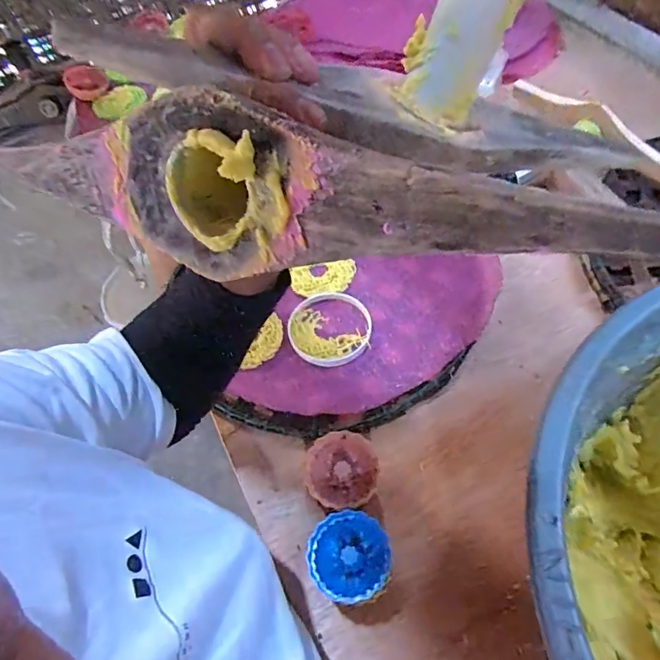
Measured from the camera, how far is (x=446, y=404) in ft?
1.58

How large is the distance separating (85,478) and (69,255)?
3.660 feet

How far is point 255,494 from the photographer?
0.46m

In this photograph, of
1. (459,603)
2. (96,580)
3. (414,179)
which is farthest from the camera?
(459,603)

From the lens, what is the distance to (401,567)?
0.41m

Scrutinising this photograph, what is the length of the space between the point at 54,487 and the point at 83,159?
0.17 m

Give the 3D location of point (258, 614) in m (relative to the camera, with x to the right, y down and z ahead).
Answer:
(-0.044, 0.176, 0.306)

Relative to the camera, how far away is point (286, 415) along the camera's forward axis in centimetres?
48.6

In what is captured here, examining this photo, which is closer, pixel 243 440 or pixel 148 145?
pixel 148 145

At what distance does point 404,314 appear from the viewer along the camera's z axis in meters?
0.54

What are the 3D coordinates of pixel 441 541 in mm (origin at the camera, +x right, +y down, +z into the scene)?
(95, 181, 424)

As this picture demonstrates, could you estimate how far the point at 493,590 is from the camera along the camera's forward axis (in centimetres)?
39.7

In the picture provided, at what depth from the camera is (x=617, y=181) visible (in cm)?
56.4

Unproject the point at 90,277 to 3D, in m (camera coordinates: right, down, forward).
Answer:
(-0.617, -0.137, 1.278)

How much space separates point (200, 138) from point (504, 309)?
425mm

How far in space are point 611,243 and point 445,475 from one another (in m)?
0.35

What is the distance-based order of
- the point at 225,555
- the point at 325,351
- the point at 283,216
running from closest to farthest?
the point at 283,216 → the point at 225,555 → the point at 325,351

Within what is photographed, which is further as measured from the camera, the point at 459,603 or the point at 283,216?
the point at 459,603

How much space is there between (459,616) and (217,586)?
8.19 inches

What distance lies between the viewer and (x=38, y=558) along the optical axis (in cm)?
23.3

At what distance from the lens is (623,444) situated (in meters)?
0.39

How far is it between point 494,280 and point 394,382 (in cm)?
15.7

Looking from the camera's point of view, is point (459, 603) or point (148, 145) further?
point (459, 603)
